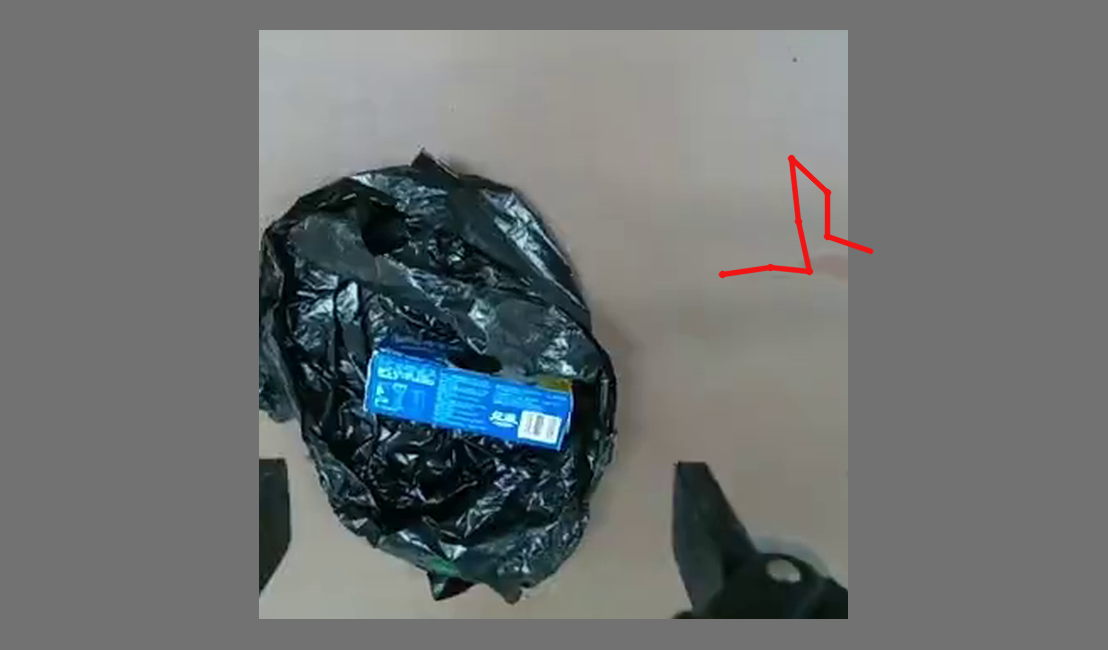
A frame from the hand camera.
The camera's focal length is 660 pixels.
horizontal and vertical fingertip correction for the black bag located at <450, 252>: Left: 5.3 cm / up: 1.0 cm.
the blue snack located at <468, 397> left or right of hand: Left.
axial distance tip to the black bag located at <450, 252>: 36.4 cm.
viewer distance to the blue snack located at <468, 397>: 56.3 cm.
